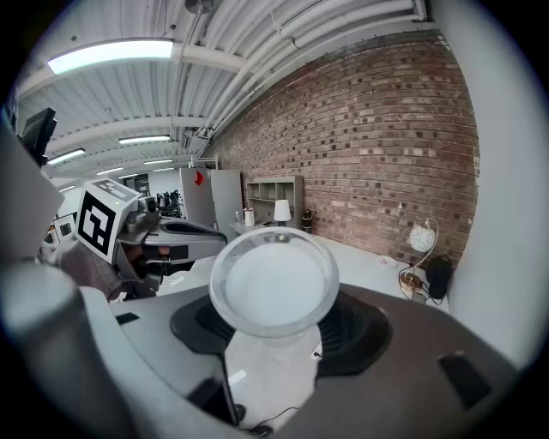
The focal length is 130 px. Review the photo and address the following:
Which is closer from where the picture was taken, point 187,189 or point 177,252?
point 177,252

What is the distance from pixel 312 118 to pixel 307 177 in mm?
545

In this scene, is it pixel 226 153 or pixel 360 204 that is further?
pixel 226 153

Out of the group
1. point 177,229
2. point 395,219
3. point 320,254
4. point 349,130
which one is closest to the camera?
point 320,254

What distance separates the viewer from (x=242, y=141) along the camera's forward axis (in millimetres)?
1888

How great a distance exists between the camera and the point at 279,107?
1199mm

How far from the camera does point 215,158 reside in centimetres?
269.0

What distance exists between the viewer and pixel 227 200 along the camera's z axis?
6.421 feet

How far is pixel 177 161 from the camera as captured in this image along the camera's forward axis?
423.1 centimetres

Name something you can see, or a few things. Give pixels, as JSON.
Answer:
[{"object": "cup", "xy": [273, 282]}]

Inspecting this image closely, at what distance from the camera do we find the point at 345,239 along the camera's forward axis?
1.039m

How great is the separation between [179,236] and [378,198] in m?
1.059

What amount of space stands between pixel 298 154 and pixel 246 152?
40.27 inches

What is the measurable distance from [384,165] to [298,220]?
86.5 cm

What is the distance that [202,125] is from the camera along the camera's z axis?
7.292 ft

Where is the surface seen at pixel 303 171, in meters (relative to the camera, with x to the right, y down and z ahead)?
(0.243, -0.466, 1.205)

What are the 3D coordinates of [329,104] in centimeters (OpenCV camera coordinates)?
(42.7, -95.2, 82.4)

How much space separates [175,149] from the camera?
3552mm
